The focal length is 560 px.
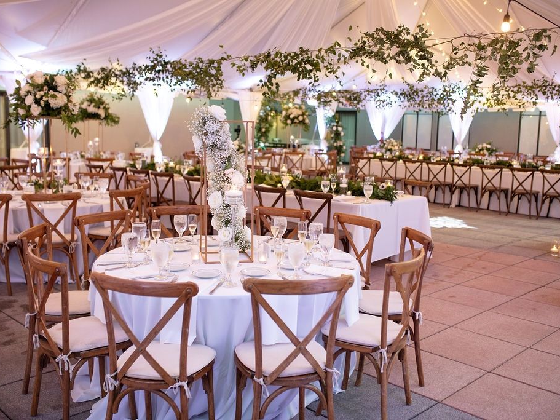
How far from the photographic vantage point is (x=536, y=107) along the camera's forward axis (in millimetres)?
17347

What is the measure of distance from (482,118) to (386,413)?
1969cm

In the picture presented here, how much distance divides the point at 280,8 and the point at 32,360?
608 cm

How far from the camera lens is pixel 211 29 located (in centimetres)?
911

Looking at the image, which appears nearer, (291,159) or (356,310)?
(356,310)

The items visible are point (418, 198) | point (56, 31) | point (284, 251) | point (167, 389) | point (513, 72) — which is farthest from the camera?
point (56, 31)

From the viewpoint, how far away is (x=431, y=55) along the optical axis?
556 cm

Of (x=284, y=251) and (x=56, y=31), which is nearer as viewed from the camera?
(x=284, y=251)

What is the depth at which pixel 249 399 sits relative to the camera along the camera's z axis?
2.95 meters

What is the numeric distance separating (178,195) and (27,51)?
4058 millimetres

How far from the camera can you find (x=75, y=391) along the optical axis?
324 cm

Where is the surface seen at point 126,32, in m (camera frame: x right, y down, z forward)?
(-2.24, -2.60, 8.23)

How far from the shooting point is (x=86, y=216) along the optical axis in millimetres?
3879

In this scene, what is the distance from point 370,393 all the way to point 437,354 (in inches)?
31.1

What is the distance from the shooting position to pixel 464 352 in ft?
12.9

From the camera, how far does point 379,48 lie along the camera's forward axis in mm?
5707

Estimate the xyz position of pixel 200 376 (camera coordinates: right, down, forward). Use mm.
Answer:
(-363, 757, 2551)

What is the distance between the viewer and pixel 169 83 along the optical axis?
10.2 metres

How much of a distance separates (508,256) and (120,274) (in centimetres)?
544

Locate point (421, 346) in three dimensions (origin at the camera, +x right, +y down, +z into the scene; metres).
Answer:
(1.02, 0.98, 4.02)

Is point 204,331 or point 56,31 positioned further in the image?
point 56,31

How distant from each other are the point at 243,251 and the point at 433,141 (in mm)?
20141

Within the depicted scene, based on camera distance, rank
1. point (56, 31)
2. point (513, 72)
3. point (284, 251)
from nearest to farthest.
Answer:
point (284, 251) → point (513, 72) → point (56, 31)
